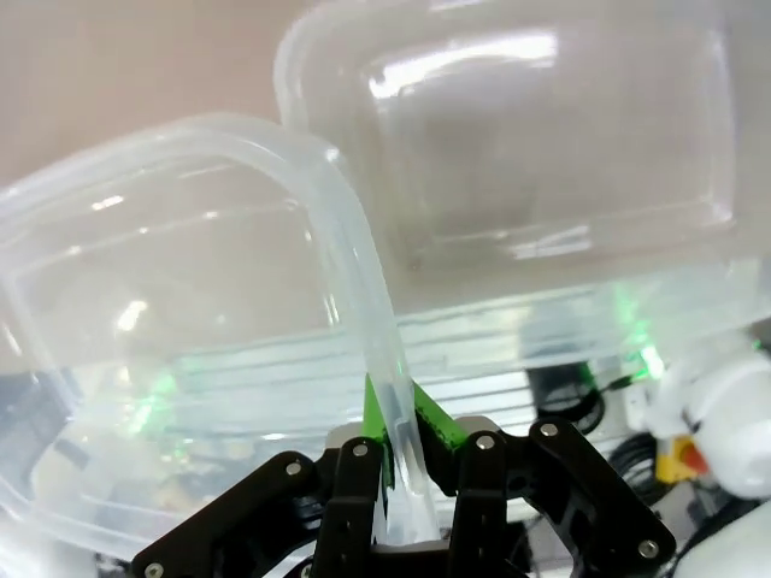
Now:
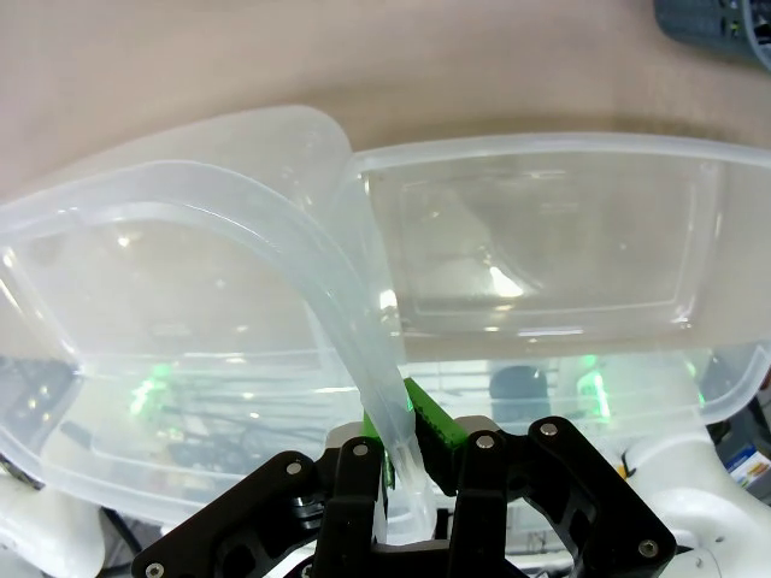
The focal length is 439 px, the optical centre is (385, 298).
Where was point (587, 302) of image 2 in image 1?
[617, 204]
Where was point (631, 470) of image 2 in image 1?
[695, 423]
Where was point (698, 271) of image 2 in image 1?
[726, 159]
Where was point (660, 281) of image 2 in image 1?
[690, 172]
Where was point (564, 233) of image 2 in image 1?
[577, 120]
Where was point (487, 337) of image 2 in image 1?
[511, 260]
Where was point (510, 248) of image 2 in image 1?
[521, 144]
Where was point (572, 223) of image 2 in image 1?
[583, 108]
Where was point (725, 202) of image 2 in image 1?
[735, 80]
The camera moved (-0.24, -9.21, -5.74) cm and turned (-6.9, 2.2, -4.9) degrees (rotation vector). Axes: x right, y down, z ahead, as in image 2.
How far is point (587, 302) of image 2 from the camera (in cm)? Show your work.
In image 1: (617, 204)
Lens distortion: too large to triangulate
Depth ~ 33.9 cm
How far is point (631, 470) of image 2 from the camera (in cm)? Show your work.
In image 1: (695, 423)
Lens distortion: too large to triangulate
Depth ~ 39.7 cm
